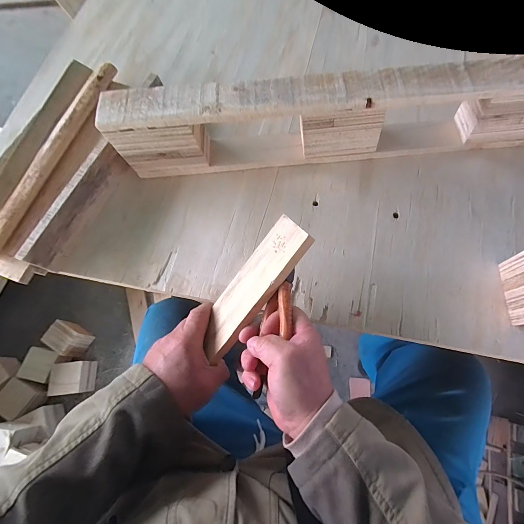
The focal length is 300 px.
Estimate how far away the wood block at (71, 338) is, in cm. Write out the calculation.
Edges: (49, 326), (86, 352)
True span ~ 14.9 cm
Apparent span = sqrt((86 - 49)**2 + (352 - 326)**2) = 45 px
Depth = focal length * true span / apparent span = 300 * 14.9 / 45 = 99.3 cm
